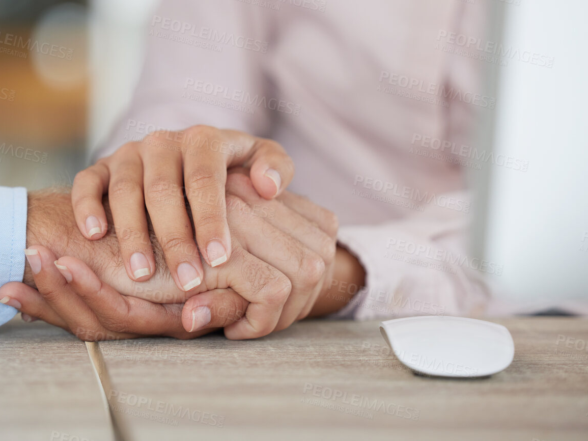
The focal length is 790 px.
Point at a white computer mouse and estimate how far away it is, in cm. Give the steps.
Location: (448, 345)
Edge pixels: (381, 334), (511, 352)
Size in the image = sqrt((511 - 381)^2 + (352 - 334)^2) = 131 px
True size: about 7.2 cm
Distance = focal length * true size / size in the image = 790 * 7.2 / 131 = 43.4 cm
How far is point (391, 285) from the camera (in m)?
0.603
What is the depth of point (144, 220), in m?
0.490
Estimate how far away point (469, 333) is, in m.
0.443
